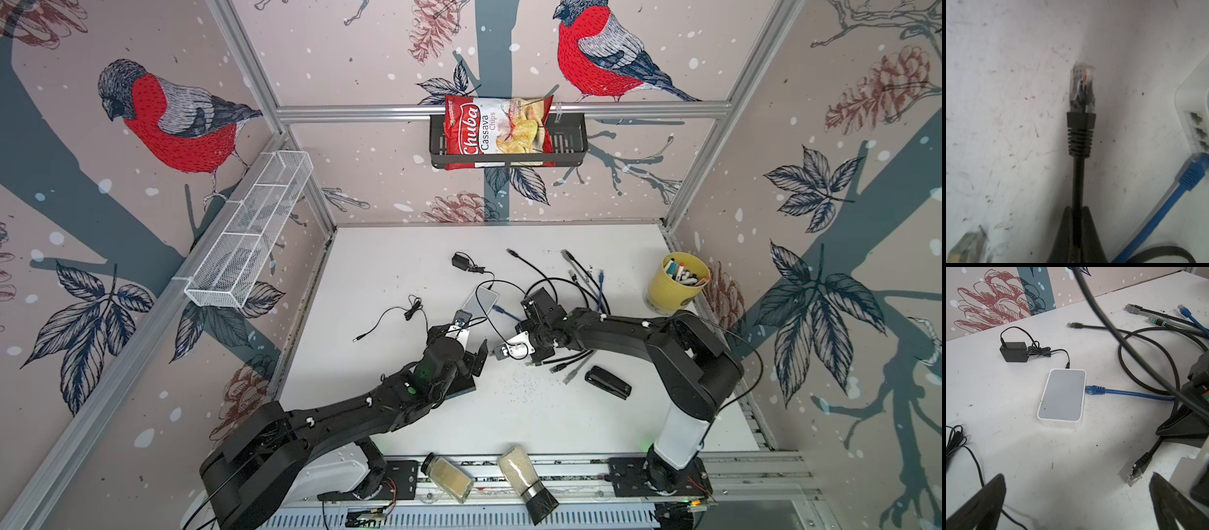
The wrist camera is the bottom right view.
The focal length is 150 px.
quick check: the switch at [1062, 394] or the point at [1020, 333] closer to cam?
The switch at [1062, 394]
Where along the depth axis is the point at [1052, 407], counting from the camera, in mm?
234 millimeters
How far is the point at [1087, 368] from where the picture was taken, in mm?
309 millimeters
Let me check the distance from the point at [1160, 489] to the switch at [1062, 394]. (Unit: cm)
18.6 centimeters
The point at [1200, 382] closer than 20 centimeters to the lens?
Yes
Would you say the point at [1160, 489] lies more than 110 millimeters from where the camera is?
No
